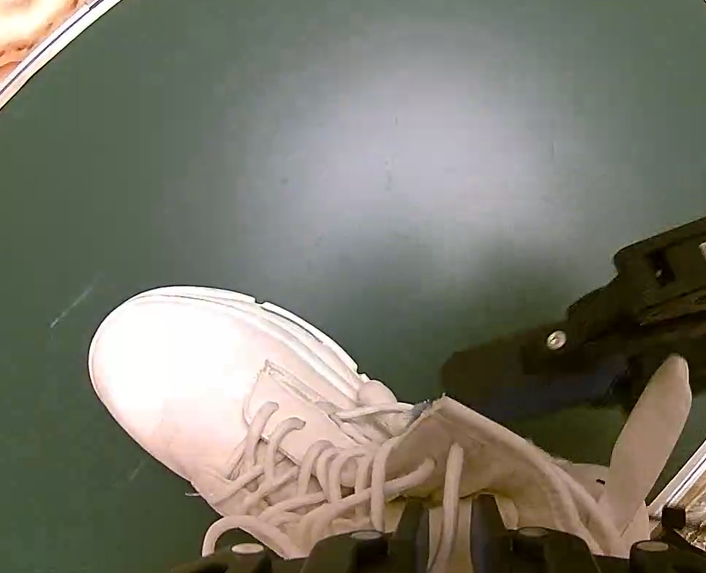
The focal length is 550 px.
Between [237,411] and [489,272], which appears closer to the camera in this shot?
[237,411]

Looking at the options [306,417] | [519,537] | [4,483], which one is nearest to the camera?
[519,537]

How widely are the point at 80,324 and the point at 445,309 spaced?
243mm

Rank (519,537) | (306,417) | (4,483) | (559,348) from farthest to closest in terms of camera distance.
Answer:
(4,483), (306,417), (559,348), (519,537)

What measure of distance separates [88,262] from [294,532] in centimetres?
23.5

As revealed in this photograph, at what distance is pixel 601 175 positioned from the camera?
361 millimetres

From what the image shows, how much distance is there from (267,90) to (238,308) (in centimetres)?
15.5

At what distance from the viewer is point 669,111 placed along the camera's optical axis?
14.63 inches

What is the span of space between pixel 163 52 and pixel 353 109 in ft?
0.480

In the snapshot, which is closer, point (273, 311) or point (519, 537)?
point (519, 537)

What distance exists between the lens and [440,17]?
362 mm

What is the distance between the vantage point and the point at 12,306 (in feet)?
1.079

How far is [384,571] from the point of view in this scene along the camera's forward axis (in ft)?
0.288

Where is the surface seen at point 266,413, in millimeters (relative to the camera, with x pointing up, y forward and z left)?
(-57, 243, 41)

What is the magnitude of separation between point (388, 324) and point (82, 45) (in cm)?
31.4

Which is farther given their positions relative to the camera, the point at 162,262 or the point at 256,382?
the point at 162,262

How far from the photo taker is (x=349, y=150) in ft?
1.148

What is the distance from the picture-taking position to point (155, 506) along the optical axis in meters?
0.325

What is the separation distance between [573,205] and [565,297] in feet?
0.219

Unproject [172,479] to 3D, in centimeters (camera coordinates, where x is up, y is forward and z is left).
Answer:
(-12.1, 32.8, 12.3)

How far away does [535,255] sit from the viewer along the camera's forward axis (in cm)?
35.3

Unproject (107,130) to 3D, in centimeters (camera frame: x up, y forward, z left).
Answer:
(11.3, 34.2, 17.3)

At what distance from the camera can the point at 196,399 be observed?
0.254m
